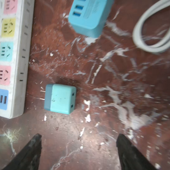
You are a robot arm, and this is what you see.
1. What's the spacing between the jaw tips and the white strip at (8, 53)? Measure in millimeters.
189 millimeters.
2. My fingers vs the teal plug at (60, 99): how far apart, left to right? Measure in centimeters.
Left 2.5 centimeters.
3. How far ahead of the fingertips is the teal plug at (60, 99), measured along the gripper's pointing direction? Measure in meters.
0.073 meters.
